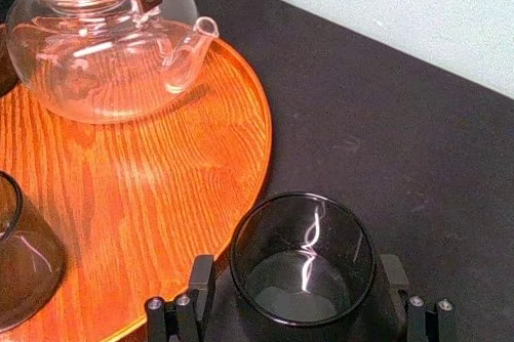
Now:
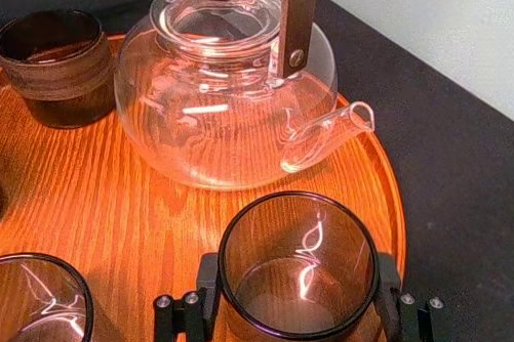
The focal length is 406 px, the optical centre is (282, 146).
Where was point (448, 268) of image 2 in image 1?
[311, 140]
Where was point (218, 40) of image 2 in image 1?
out of view
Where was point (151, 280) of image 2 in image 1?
[75, 196]
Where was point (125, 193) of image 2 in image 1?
[41, 142]
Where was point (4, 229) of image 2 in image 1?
out of view
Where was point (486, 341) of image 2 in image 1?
[340, 178]
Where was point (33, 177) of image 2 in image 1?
out of view
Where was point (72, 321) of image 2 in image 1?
hidden
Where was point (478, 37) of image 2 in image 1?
out of view
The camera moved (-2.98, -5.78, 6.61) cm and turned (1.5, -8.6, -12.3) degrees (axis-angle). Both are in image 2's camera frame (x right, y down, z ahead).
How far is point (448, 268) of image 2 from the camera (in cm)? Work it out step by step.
Same point in image 1: (311, 140)
Lens distortion: small
With the camera's turn undone = (311, 140) rotated by (-1.5, 8.6, 12.3) degrees = (372, 164)
Disparity in y = 164 - 268 = -104 px
Pixels from centre = 164 - 146 = 18 px
Depth = (focal length * move down - pixels from centre * move ahead) / disparity = (406 * (-5.78) - 18 * 6.61) / (-104) = (-2346.68 - 118.98) / (-104) = -2465.66 / (-104) = 23.7 cm
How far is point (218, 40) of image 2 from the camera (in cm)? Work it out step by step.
Same point in image 1: out of view, so can't triangulate
Estimated depth: about 21.6 cm
